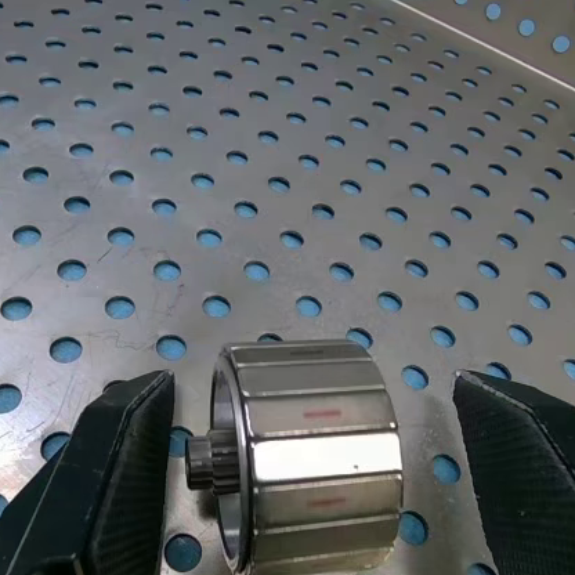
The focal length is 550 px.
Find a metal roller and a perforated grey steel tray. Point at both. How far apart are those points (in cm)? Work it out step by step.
Metal roller: at (299, 455), depth ≈ 8.2 cm
Perforated grey steel tray: at (73, 192), depth ≈ 14.6 cm
Difference across the image ≈ 7.8 cm
Depth difference = 14.6 - 8.2 = 6.4 cm
Straight-line distance = √(difference across the image² + depth difference²) = √(7.8² + 6.4²) = 10.1 cm
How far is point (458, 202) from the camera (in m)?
0.173
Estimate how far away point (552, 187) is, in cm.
18.7
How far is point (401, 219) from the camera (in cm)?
16.6
